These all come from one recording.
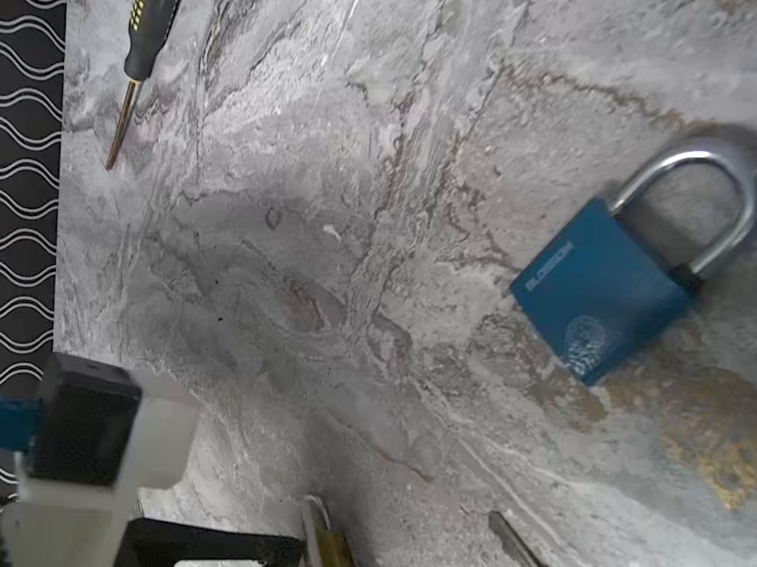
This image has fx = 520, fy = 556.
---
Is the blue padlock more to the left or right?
right
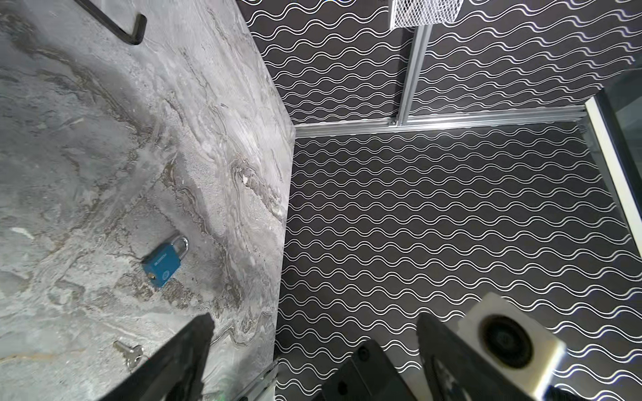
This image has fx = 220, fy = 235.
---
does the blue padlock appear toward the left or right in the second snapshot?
left
